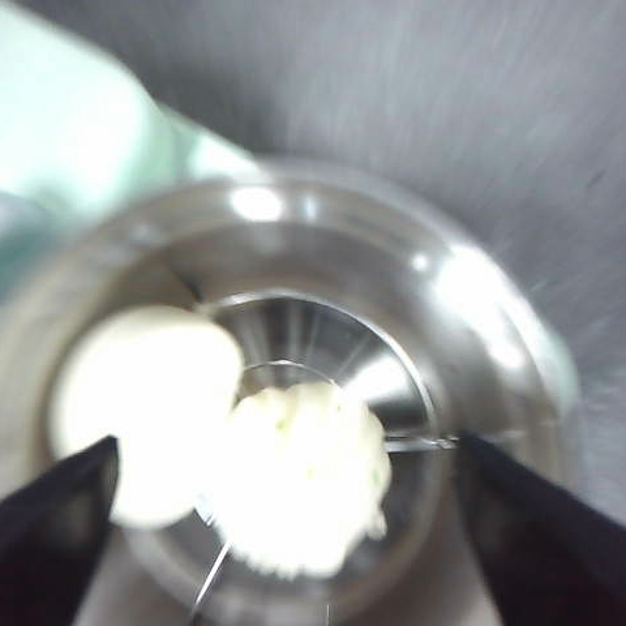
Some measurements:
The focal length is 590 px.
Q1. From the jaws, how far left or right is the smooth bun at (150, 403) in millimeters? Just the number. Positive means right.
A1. -37

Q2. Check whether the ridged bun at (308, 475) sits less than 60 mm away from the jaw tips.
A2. Yes.

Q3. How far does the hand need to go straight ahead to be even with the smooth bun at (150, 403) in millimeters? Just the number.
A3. 34

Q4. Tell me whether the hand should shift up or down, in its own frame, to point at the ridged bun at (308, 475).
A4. down

